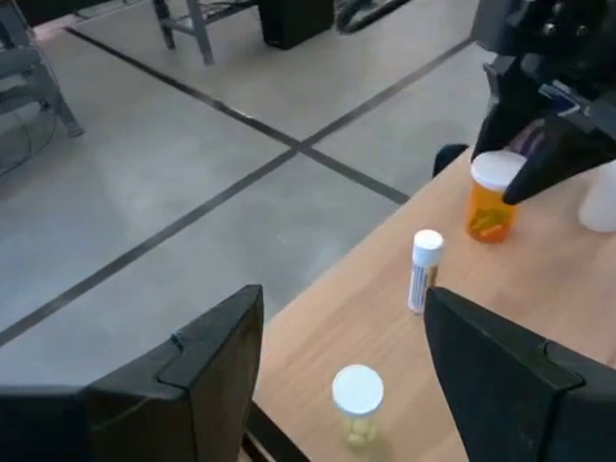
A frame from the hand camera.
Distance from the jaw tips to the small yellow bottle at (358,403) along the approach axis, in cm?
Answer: 7.1 centimeters or so.
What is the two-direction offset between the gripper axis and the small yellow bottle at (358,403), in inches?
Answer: The gripper should go 0.5 inches to the right and 3.8 inches down.
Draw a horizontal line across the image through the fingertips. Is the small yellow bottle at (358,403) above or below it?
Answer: In the image, the small yellow bottle at (358,403) is below the fingertips.
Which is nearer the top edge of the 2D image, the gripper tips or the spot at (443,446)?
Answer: The gripper tips are closer to the top edge than the spot at (443,446).
